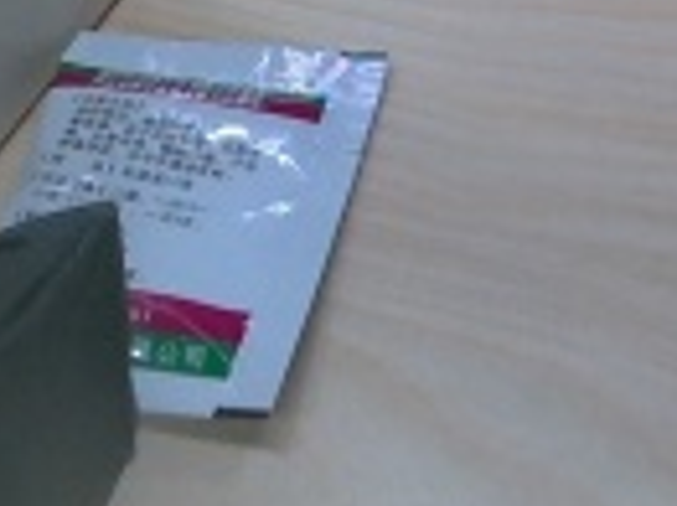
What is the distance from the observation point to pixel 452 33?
0.23 m

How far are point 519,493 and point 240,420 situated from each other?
49 millimetres

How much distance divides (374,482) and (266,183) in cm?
6.3

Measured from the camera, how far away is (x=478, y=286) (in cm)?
19.7

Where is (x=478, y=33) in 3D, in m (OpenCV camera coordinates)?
(0.029, -0.045, 0.229)

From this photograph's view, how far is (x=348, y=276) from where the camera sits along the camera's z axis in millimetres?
205

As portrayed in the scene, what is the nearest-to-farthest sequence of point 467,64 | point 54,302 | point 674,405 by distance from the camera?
point 54,302 < point 674,405 < point 467,64

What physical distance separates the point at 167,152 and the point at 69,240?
132 mm

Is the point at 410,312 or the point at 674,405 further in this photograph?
the point at 410,312

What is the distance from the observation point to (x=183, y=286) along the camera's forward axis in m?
0.21

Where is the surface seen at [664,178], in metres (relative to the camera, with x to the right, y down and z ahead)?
(0.060, -0.014, 0.200)

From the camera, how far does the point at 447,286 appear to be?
199 mm

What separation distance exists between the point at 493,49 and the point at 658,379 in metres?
0.08

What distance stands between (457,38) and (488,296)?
0.06 m

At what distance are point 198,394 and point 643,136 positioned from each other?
93mm

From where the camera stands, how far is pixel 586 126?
0.690 feet

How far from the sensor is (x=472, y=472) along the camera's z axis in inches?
7.07

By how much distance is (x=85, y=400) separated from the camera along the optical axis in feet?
0.31

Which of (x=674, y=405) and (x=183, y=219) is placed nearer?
(x=674, y=405)

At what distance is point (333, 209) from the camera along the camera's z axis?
21.1 centimetres

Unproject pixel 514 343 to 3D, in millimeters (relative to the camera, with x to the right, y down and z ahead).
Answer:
(30, 15, 190)

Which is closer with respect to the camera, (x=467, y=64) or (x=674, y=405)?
(x=674, y=405)

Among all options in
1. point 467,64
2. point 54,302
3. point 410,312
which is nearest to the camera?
point 54,302
